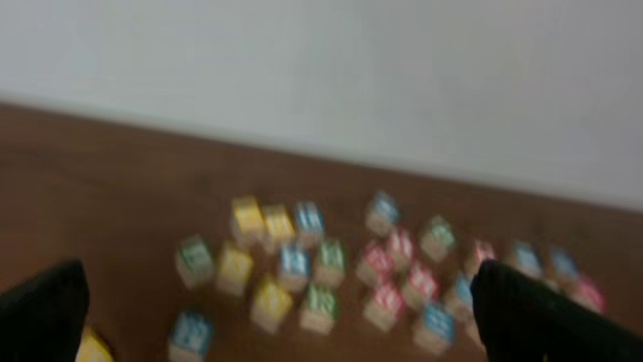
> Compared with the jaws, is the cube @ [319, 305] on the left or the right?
right
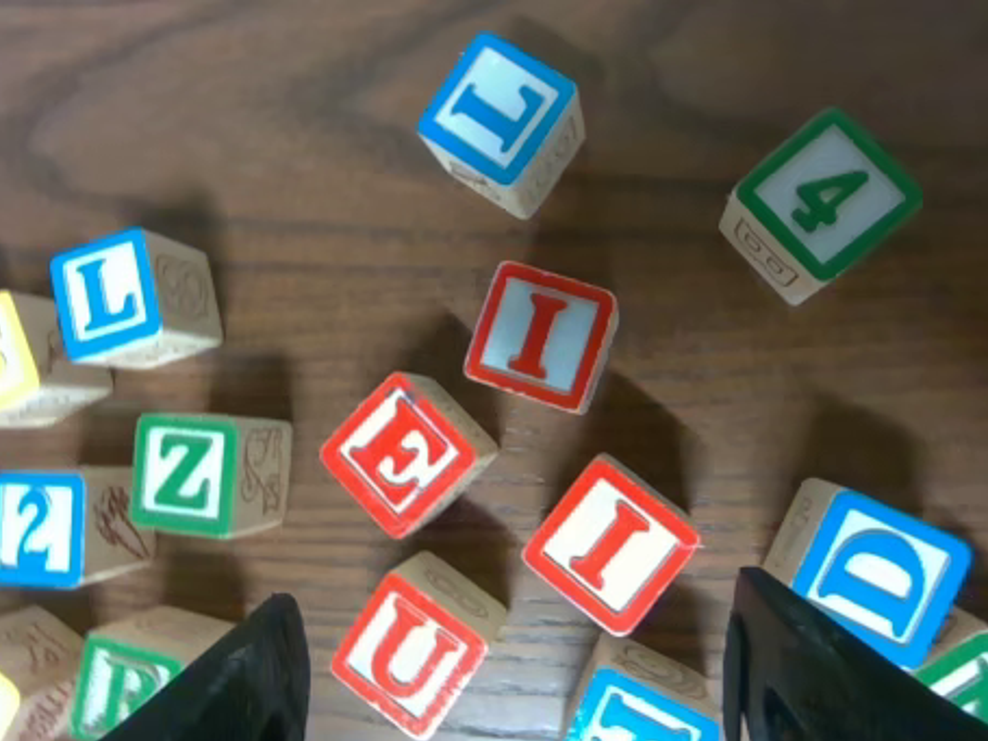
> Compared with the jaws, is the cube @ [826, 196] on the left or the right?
right
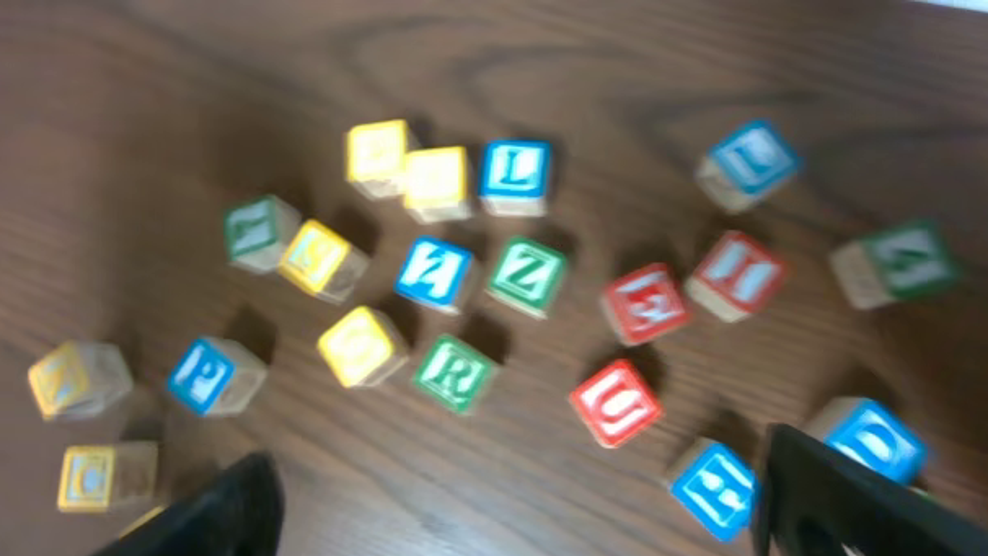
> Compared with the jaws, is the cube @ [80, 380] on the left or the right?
left
